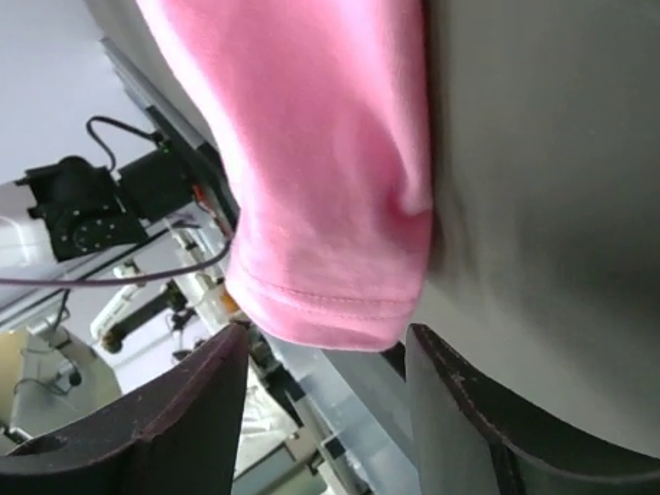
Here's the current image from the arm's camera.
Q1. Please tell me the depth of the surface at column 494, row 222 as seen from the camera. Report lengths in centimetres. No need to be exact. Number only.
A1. 13

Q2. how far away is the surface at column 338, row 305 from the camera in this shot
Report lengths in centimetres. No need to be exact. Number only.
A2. 16

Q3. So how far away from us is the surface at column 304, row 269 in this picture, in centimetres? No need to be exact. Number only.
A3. 16

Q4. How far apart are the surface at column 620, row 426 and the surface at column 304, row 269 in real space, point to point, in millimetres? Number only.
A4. 86

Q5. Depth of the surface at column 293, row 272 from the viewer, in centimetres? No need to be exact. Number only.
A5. 16

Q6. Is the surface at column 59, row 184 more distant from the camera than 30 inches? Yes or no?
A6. No

